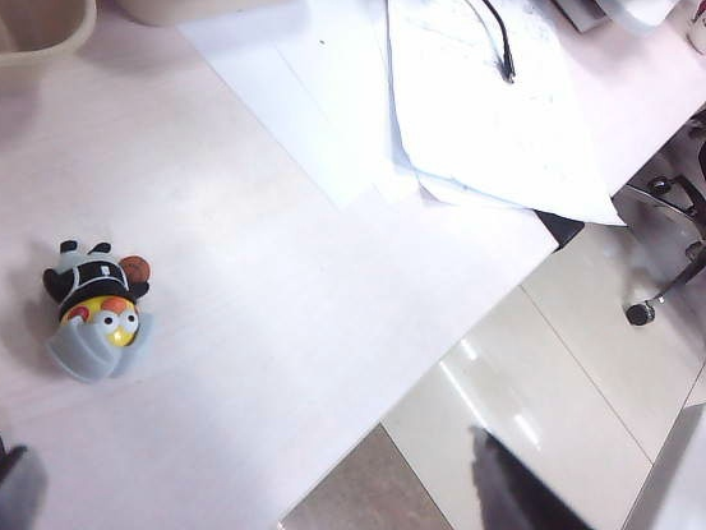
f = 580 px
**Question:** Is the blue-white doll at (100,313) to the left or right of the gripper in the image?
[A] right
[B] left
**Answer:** [B] left

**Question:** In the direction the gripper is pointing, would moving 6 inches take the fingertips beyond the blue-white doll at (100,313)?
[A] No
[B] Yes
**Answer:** [B] Yes

